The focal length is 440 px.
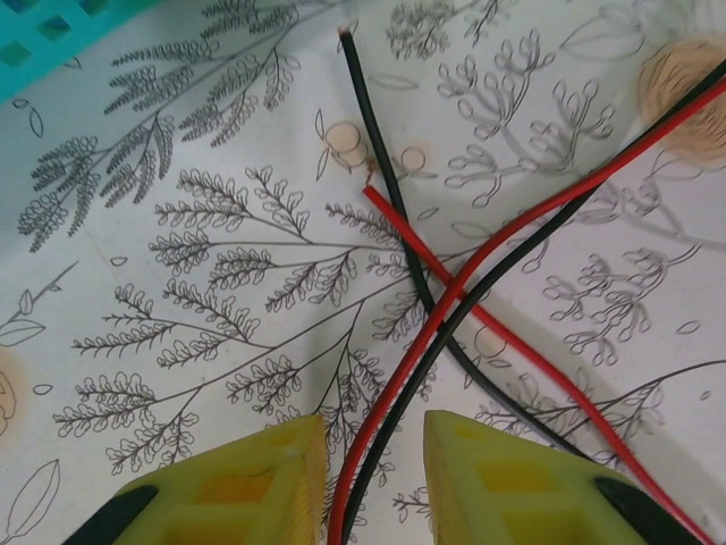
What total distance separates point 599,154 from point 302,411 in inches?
4.39

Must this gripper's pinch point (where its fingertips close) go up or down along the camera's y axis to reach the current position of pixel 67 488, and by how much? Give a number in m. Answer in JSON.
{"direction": "down", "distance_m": 0.021}

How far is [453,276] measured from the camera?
12.2 cm

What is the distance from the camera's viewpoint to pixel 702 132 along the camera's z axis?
13.1 cm

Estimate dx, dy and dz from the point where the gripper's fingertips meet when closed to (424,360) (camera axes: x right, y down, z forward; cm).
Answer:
(1.3, -1.1, 2.3)

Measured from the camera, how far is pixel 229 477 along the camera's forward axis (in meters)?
0.073

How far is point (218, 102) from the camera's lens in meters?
0.121

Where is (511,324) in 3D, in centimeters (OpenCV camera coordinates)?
(4.0, 1.4, 12.3)

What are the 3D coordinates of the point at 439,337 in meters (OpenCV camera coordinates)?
(0.019, 0.017, 0.118)

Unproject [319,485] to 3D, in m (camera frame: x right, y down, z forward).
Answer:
(-0.010, 0.043, 0.088)

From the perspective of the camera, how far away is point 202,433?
0.115 metres

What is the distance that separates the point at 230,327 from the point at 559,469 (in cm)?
8.4

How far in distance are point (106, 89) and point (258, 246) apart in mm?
60

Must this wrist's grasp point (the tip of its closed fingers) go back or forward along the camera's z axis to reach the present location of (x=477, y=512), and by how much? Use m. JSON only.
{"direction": "back", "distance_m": 0.036}

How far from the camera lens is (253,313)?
0.387 ft

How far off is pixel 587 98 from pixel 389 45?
2.36 inches

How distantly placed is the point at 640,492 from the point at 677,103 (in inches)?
4.71

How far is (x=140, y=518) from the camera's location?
0.058 meters

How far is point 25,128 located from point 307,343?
95 mm

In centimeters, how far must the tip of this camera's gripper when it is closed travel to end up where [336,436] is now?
2.7

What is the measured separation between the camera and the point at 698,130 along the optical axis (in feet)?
0.430

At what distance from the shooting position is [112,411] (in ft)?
0.373

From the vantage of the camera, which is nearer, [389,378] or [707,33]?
[389,378]
